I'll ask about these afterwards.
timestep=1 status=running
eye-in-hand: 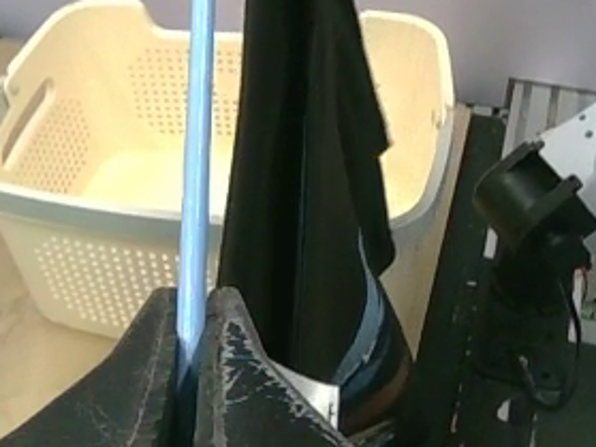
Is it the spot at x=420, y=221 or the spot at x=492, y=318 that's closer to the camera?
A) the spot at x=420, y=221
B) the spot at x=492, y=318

A

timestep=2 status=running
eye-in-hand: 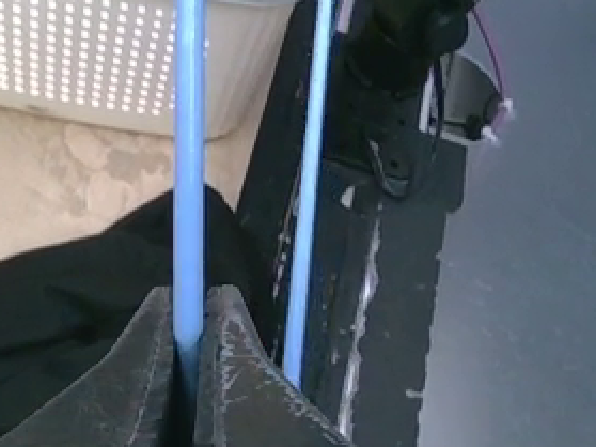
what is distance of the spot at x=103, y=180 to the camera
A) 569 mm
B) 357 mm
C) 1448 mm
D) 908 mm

A

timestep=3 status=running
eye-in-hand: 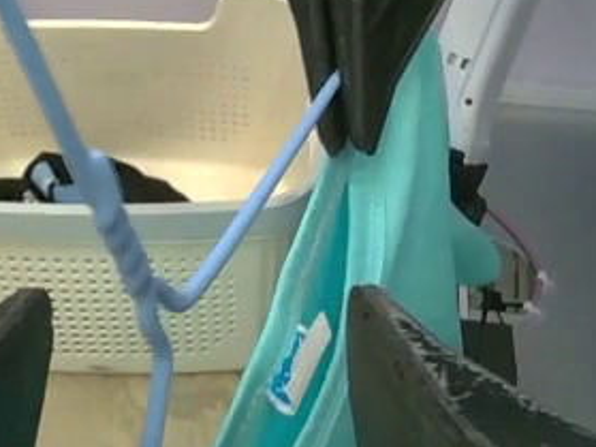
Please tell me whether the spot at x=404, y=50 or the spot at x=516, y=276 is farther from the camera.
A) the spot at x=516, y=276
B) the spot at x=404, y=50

A

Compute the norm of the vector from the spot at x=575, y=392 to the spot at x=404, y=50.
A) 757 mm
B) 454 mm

B

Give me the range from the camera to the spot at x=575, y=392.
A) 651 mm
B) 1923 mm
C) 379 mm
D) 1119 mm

A

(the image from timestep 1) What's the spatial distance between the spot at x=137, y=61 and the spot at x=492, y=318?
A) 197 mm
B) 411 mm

B

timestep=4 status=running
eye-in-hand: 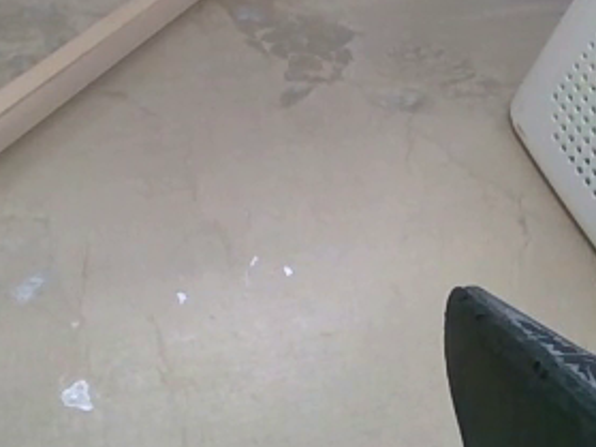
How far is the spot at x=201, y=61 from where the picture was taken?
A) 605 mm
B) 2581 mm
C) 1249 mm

A

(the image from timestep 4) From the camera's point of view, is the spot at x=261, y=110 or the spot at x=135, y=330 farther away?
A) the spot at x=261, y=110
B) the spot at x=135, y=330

A

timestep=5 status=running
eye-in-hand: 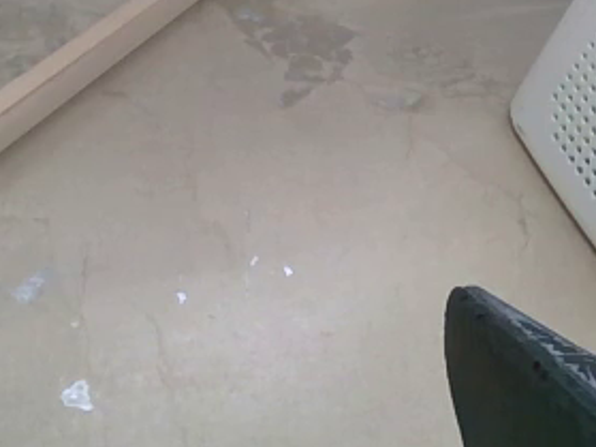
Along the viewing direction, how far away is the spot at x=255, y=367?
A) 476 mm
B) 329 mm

A

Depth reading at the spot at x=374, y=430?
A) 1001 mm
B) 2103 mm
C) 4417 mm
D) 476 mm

D

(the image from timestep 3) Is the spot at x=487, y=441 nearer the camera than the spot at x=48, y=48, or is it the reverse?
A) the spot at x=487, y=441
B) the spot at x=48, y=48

A

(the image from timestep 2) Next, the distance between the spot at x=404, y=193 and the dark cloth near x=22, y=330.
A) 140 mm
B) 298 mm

B

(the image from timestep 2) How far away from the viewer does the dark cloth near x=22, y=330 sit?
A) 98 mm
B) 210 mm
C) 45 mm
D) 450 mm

D

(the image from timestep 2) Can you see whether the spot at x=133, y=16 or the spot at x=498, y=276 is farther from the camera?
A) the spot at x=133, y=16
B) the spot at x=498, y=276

B

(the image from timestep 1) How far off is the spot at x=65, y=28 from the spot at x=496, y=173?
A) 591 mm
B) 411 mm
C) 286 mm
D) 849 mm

B

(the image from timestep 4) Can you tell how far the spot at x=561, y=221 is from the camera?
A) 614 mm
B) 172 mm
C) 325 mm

A

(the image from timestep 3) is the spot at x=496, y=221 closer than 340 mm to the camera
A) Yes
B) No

B

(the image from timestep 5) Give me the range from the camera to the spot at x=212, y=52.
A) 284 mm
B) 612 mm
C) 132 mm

B

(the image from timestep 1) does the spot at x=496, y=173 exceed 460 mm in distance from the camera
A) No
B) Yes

B

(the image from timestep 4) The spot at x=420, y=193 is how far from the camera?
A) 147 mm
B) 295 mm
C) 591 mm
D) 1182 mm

C

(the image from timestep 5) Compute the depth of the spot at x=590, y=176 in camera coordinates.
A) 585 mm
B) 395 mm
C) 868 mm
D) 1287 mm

A

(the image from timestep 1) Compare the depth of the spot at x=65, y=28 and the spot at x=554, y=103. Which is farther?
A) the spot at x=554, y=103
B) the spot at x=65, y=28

A

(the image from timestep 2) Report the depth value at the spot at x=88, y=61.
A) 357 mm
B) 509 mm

B

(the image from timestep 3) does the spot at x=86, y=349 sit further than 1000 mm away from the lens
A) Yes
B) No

B

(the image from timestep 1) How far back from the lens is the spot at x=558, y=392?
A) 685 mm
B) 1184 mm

A

